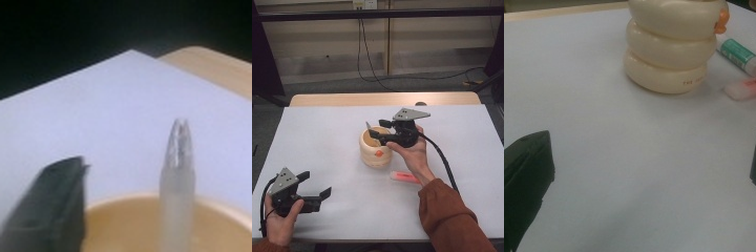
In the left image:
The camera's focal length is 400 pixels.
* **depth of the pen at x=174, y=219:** 13 cm
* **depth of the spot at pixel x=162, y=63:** 48 cm
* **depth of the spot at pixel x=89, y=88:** 45 cm
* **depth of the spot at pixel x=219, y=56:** 53 cm
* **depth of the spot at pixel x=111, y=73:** 48 cm
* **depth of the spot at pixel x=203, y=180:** 29 cm
